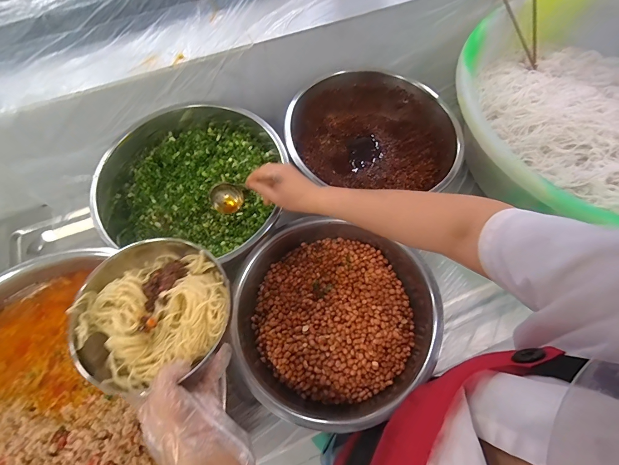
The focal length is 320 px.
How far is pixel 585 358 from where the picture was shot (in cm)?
22.1

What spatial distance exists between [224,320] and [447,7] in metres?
0.802

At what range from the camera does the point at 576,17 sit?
76.2cm

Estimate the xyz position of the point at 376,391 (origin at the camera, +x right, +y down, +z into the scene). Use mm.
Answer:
(112, 263, 535)

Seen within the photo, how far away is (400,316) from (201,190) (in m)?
0.463

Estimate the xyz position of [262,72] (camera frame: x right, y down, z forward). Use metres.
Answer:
(-0.097, -0.334, 0.673)

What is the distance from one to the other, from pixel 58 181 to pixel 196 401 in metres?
0.644

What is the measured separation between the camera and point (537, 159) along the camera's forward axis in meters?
0.620

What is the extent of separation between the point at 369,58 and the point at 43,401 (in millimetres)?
864

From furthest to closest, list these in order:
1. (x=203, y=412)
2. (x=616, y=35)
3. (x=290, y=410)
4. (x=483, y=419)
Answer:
(x=616, y=35)
(x=290, y=410)
(x=203, y=412)
(x=483, y=419)

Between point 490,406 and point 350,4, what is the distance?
30.68 inches

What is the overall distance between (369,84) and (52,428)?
834 mm

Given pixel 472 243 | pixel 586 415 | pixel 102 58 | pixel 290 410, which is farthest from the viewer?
pixel 102 58

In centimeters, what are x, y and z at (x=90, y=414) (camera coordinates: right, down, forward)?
(-30.8, 25.6, 45.3)

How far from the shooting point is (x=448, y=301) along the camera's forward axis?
65.6cm

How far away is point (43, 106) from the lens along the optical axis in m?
0.575

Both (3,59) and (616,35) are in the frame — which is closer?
(3,59)

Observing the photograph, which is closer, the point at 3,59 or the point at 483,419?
the point at 483,419

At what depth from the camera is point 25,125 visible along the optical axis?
1.994 feet

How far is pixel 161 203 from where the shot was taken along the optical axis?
0.667m

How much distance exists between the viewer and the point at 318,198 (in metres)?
0.457

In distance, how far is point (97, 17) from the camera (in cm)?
60.7

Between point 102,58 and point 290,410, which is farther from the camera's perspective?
point 102,58
